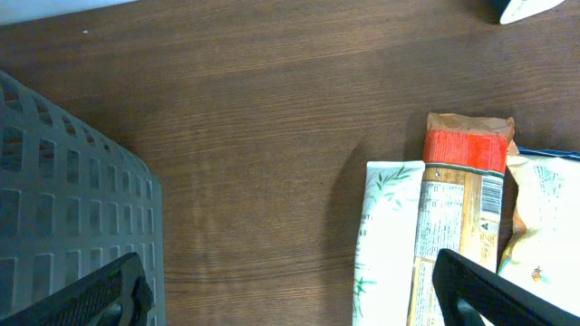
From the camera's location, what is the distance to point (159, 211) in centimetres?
36.0

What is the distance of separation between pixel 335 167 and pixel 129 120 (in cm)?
29.2

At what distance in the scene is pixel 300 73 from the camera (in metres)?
0.40

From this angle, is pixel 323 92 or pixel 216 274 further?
pixel 323 92

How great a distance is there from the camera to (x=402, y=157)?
355mm

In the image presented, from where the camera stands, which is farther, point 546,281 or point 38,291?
point 546,281

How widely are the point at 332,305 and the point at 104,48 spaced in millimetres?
481

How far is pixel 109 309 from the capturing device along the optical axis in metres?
0.08

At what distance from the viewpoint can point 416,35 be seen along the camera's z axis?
388 millimetres

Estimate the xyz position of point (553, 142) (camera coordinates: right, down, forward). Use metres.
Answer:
(0.305, -0.025, 0.339)

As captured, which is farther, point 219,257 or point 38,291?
point 219,257

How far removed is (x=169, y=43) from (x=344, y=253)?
379 millimetres

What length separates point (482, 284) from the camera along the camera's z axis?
72 mm

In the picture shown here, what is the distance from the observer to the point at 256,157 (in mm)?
376

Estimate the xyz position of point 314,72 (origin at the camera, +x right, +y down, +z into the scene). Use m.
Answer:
(0.030, -0.122, 0.393)

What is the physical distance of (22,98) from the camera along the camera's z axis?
183 mm

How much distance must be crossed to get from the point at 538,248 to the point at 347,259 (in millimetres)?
198

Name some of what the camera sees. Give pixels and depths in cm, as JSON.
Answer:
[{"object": "grey basket", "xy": [63, 182], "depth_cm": 20.1}]
